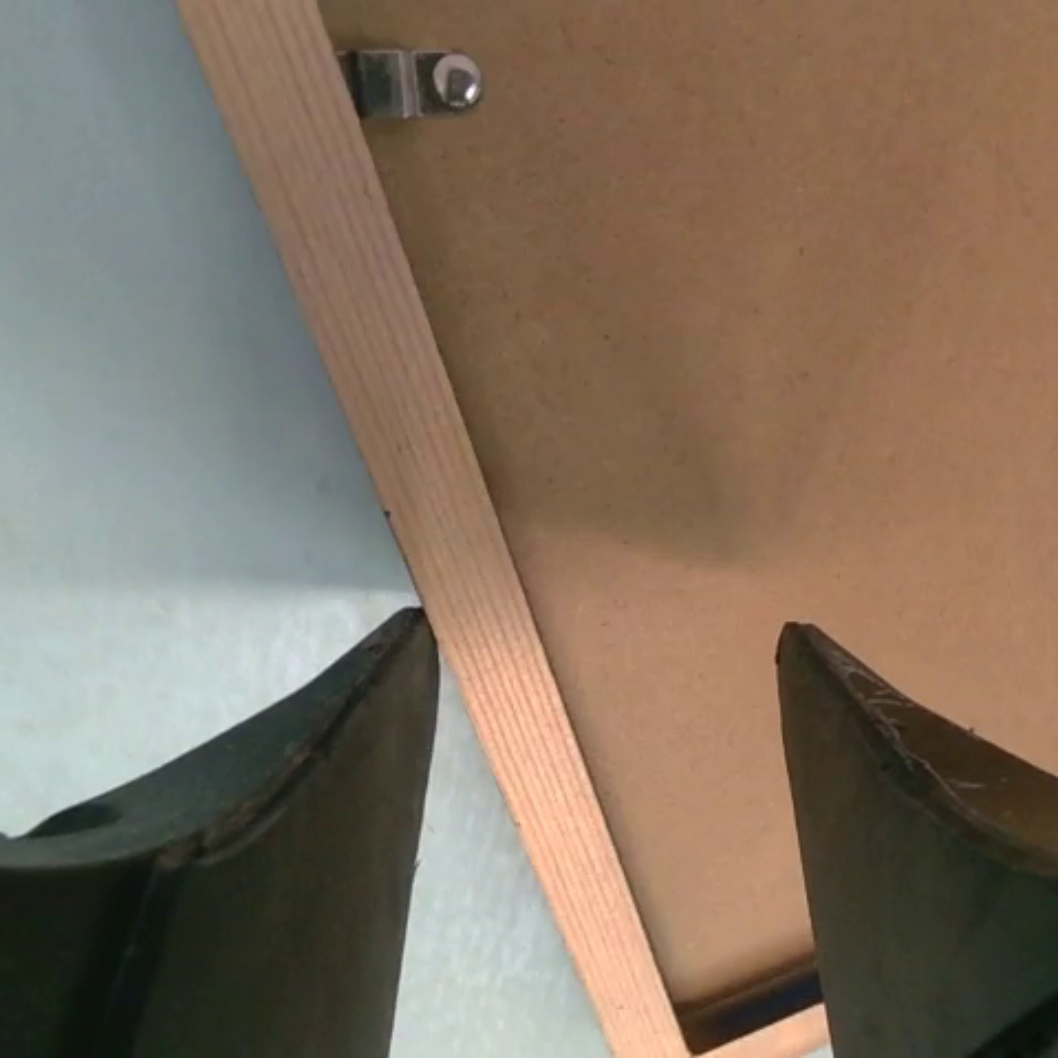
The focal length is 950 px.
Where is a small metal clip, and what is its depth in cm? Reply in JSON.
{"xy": [408, 82], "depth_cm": 12.6}
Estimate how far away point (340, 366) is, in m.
0.14
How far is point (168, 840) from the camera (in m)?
0.06
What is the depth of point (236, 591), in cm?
15.2
